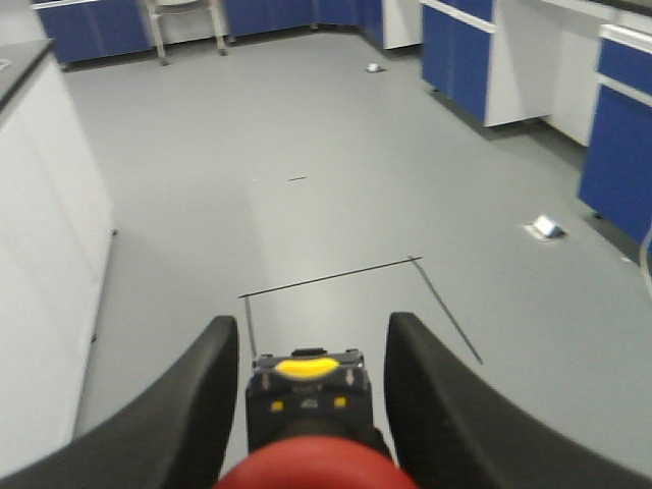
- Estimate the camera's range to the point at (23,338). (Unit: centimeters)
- The camera is 112.1 cm from the point at (23,338).
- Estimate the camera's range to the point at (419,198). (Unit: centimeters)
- The camera is 207.3 cm from the point at (419,198).
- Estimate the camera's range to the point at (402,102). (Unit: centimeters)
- The camera is 294.6 cm from the point at (402,102).
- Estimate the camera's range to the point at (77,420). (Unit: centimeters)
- The camera is 133.7 cm from the point at (77,420).
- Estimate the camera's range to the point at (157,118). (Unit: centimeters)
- The camera is 315.2 cm from the point at (157,118).
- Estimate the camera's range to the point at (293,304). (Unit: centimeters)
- The camera is 161.9 cm from the point at (293,304).
